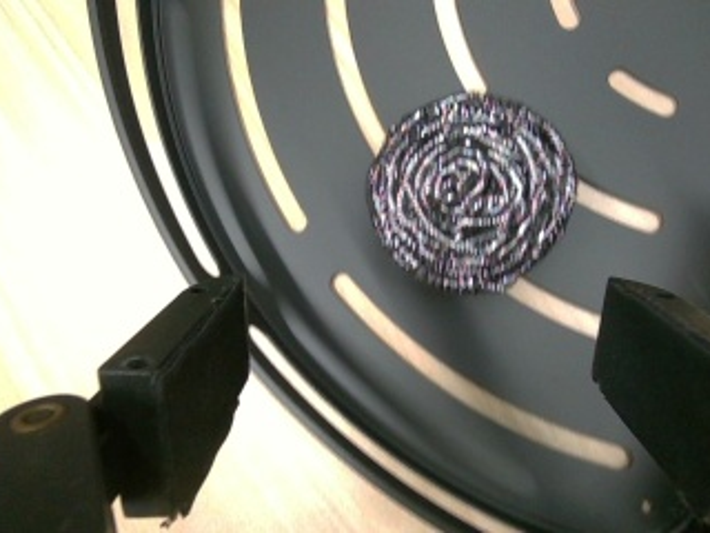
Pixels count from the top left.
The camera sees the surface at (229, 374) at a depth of 9 cm.
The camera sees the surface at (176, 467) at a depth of 7 cm.
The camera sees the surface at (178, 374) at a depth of 7 cm.
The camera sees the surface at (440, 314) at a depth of 17 cm.
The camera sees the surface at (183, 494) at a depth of 7 cm.
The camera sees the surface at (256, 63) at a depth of 18 cm.
